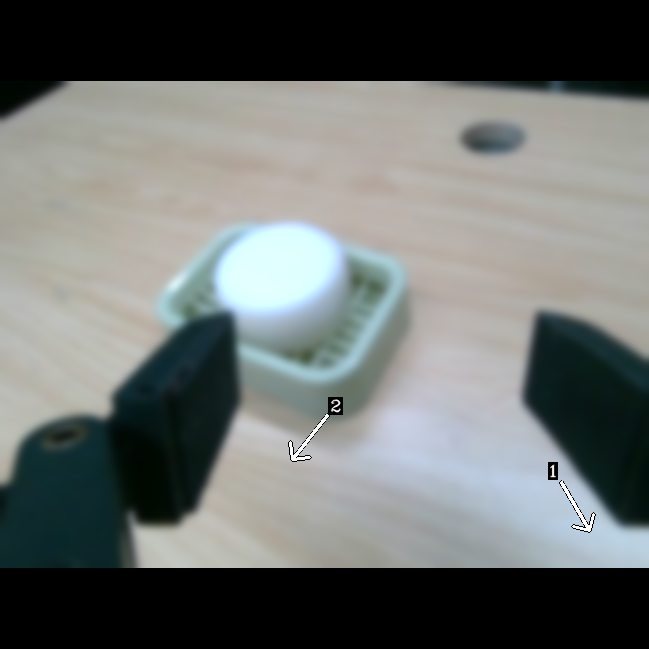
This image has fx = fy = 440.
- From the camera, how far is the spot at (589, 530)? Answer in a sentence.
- Measured from the camera, the spot at (589, 530) is 16.5 cm away.
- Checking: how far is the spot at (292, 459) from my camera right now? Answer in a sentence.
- The spot at (292, 459) appears at a camera distance of 20.5 cm.
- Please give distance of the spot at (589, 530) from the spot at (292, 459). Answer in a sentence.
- The spot at (589, 530) and the spot at (292, 459) are 12.5 cm apart.
